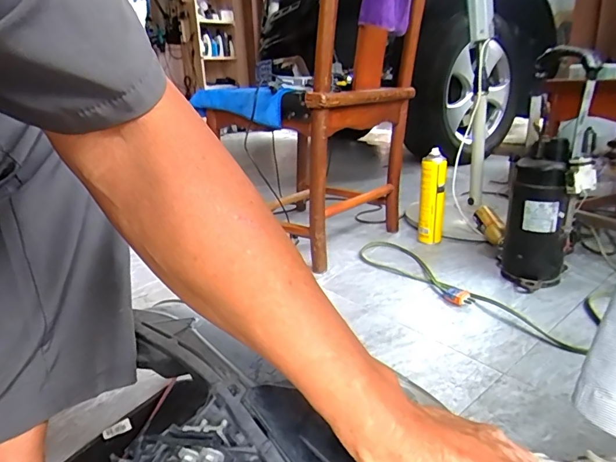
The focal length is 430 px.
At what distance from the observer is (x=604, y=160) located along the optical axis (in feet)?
5.03

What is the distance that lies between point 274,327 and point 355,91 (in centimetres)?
79.3

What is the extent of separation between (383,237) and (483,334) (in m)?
0.56

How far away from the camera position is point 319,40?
87.5cm

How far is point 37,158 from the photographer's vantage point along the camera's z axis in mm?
373

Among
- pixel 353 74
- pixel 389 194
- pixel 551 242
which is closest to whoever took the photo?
pixel 551 242

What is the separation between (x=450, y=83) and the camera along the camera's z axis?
2.01 metres

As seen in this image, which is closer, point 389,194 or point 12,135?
point 12,135

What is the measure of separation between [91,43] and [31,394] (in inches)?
13.42

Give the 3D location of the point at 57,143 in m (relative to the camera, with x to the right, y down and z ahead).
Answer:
(-0.148, -0.052, 0.254)

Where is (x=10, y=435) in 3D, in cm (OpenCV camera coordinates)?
(-27.1, 18.6, 39.1)

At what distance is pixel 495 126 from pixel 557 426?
6.062 ft

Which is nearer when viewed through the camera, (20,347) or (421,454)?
(421,454)

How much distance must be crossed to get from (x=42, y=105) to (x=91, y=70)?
3.1 centimetres

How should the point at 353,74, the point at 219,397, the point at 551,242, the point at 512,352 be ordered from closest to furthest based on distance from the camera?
the point at 219,397 → the point at 512,352 → the point at 551,242 → the point at 353,74

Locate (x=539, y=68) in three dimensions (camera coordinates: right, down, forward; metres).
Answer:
(0.487, -0.342, 0.904)

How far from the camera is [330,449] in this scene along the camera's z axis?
11.66 inches

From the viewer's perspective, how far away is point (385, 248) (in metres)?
1.16

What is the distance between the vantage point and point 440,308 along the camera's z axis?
2.884 ft

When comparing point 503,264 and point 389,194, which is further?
point 389,194

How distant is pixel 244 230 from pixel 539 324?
2.403ft

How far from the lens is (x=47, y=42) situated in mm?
202

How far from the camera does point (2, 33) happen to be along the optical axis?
18.9cm
